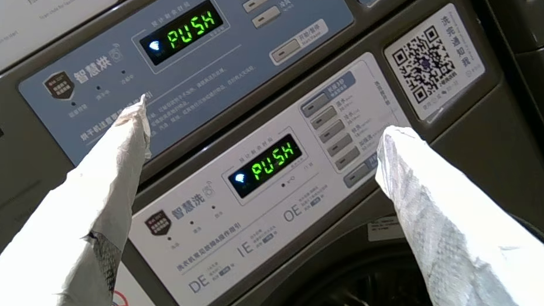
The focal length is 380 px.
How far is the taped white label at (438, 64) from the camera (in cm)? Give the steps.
Actual size ≈ 8.7 cm
Edge pixels: (413, 28), (459, 93)
Apparent size = √((459 - 413)² + (93 - 28)²) = 80 px
Depth = focal length × actual size / apparent size = 380 × 8.7 / 80 = 41.3 cm
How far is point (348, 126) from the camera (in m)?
0.364
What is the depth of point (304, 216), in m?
0.357
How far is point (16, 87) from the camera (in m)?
0.290
